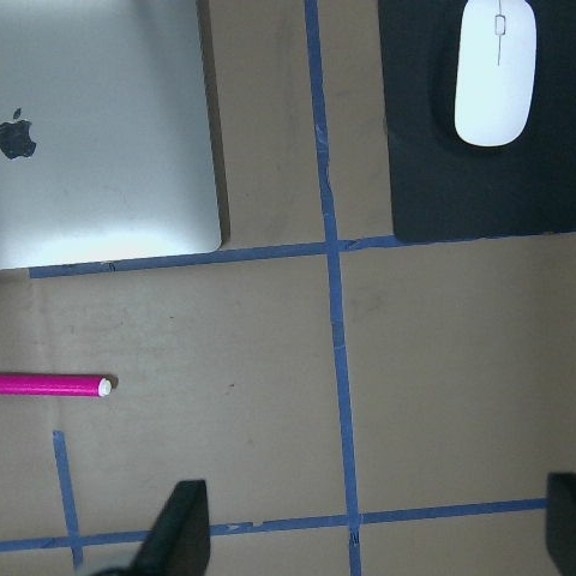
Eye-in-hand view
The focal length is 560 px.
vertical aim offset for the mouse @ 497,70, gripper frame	19.2 cm up
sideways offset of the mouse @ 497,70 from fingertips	11.2 cm right
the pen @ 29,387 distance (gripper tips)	40.0 cm
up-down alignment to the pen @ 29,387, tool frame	5.7 cm down
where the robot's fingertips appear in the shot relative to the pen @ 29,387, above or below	below
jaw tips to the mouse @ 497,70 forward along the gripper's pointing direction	28.5 cm
